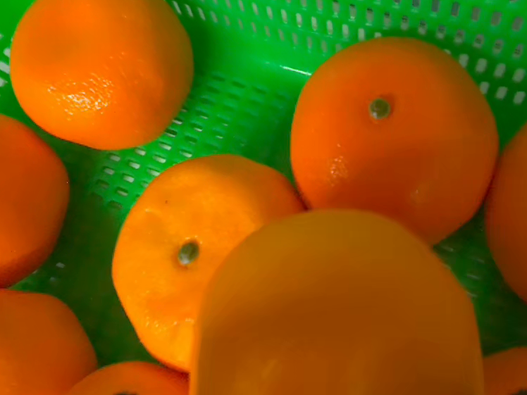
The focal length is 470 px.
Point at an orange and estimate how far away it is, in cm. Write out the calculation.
Location: (394, 143)
Edge pixels: (297, 103), (494, 163)
Size in pixels = √((494 − 297)² + (163 − 103)²) = 206 px
Actual size ≈ 7.1 cm
Distance from the camera = focal length × actual size ÷ size in pixels = 470 × 7.1 ÷ 206 = 16.2 cm
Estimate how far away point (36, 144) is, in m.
0.204
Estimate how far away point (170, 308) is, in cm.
15.4
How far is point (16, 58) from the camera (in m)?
0.197
